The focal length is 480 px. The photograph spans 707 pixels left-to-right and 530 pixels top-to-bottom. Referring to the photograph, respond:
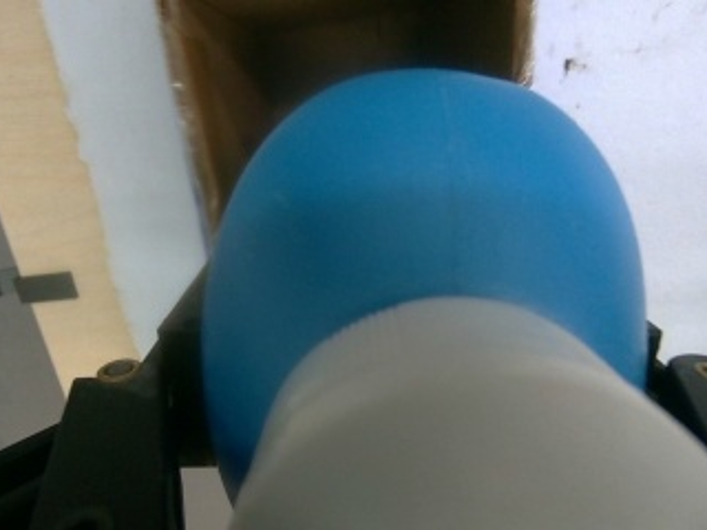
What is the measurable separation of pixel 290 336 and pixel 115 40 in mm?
280

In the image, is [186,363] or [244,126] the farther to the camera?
[244,126]

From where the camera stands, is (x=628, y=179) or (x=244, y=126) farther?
(x=628, y=179)

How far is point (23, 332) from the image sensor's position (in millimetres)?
1006

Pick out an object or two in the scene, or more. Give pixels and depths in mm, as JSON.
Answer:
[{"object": "white cap", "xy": [484, 431], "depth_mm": 48}]

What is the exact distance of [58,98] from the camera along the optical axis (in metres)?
0.289

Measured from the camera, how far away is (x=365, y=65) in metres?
0.279

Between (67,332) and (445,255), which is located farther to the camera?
(67,332)

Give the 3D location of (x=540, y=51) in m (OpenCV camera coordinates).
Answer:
(0.109, -0.125, 0.283)

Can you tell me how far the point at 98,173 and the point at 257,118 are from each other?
138mm

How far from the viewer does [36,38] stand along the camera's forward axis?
27.8 centimetres

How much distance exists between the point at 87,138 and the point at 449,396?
31.6cm

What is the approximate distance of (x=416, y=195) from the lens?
7.2 centimetres

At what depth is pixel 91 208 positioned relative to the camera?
12.37 inches

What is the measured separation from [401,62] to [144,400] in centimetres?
25.5

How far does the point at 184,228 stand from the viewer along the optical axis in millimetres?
314

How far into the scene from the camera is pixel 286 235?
0.249 ft

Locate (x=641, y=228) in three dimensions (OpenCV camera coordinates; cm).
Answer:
(18.8, -2.4, 31.9)
